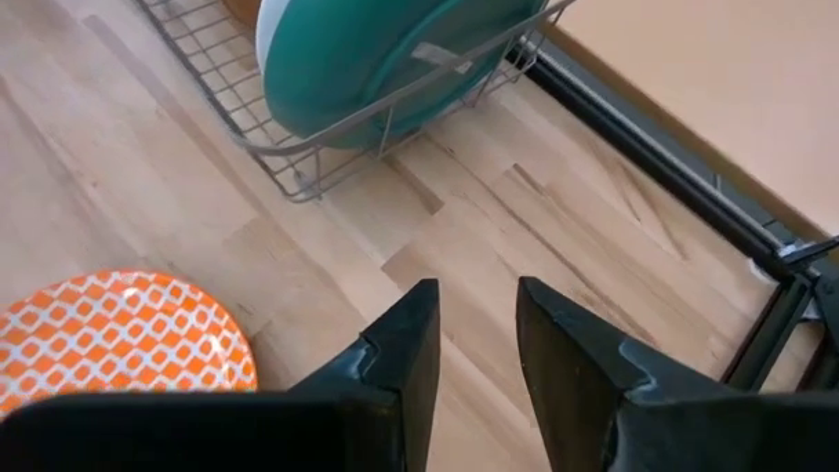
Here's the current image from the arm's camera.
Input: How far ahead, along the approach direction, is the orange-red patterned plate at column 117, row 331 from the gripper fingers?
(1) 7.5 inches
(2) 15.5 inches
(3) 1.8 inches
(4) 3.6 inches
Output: (1)
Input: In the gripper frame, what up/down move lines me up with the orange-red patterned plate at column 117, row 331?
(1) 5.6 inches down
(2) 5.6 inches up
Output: (1)
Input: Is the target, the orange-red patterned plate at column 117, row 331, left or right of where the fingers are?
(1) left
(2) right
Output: (1)
